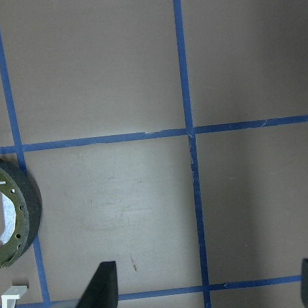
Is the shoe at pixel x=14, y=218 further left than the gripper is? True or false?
True
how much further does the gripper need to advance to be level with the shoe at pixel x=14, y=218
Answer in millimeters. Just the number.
258
